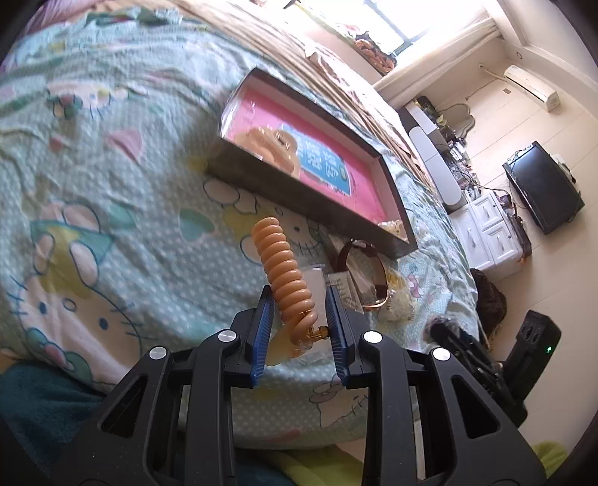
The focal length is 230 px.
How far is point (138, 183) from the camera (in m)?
0.130
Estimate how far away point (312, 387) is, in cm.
14.6
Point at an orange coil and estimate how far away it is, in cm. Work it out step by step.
Pixel: (291, 292)
Endpoints: (270, 285), (302, 274)
Span in pixels = sqrt((302 - 270)**2 + (285 - 274)**2) = 34 px
Actual span ~ 1.7 cm
Depth = focal length * actual span / span in pixels = 230 * 1.7 / 34 = 11.5 cm
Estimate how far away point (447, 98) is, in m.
2.162
